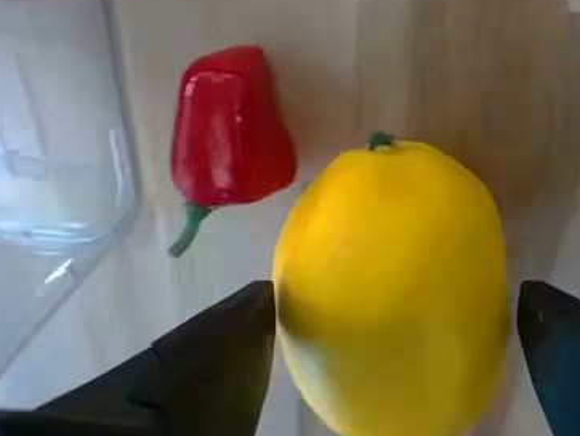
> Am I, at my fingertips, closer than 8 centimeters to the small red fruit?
yep
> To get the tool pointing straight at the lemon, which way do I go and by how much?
0.4 centimeters left, 1.1 centimeters up
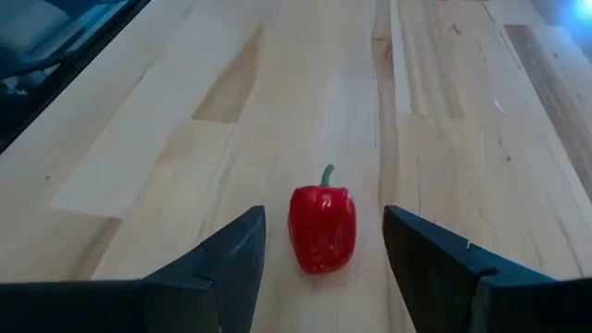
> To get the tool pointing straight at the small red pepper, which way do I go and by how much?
0.2 centimeters left, 0.8 centimeters down
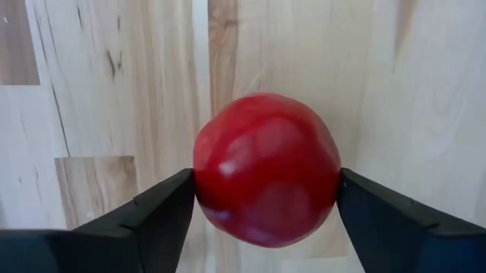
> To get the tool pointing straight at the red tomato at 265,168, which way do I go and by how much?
0.3 centimeters left, 1.6 centimeters up
